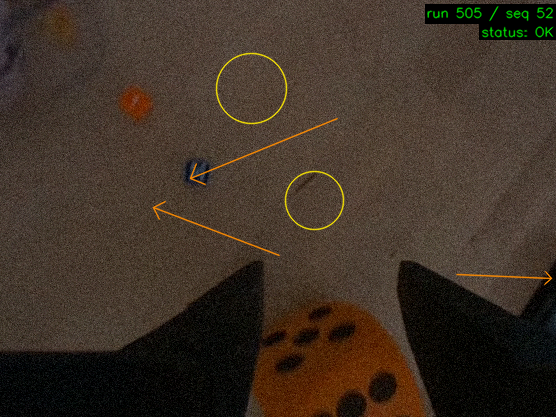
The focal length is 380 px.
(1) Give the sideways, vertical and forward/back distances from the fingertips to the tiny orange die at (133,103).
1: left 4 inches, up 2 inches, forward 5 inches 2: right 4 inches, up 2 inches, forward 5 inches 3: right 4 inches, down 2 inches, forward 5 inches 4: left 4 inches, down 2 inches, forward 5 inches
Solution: 1
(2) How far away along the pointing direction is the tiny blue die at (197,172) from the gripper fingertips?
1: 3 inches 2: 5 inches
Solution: 2
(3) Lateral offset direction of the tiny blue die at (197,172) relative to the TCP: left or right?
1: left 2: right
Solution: 1
